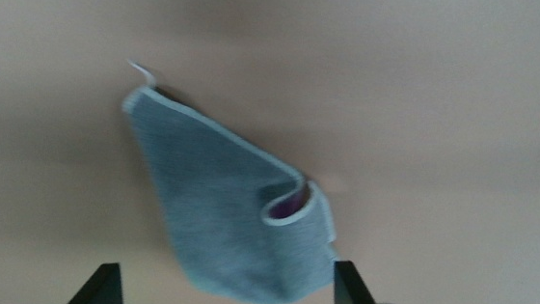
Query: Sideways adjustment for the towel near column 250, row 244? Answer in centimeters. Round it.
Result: 1 centimetre to the right
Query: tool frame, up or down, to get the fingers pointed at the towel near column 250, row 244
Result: down
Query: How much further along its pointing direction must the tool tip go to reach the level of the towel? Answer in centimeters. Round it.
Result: 14 centimetres
